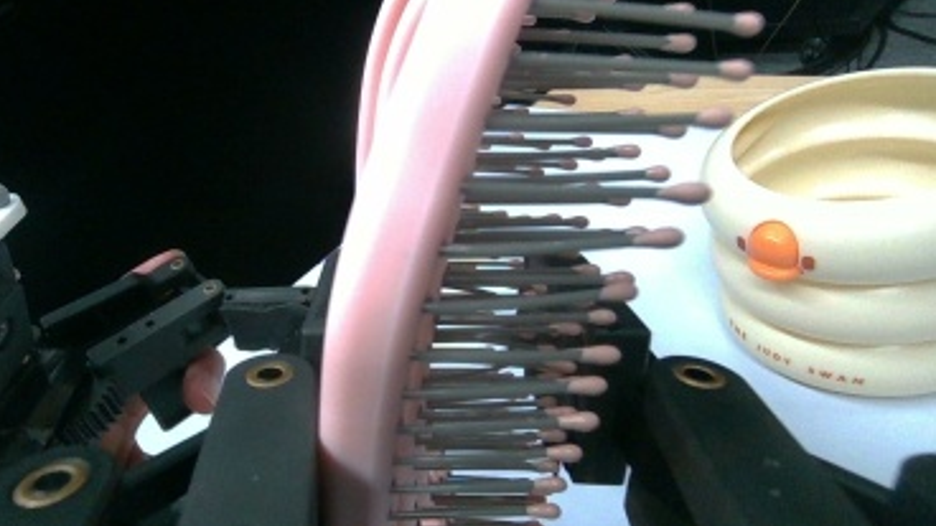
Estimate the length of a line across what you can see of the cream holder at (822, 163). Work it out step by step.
Physical size ≈ 12.3 cm
Opposite edges: (820, 82), (820, 387)
Size in pixels = 387 - 82 = 305 px
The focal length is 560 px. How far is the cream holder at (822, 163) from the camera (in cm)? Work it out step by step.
Depth = focal length * physical size / size in pixels = 560 * 12.3 / 305 = 22.6 cm
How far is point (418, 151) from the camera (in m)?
0.057
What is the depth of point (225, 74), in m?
1.024
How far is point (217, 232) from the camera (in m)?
1.113
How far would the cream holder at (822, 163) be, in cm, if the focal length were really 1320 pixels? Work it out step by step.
Depth = focal length * physical size / size in pixels = 1320 * 12.3 / 305 = 53.2 cm
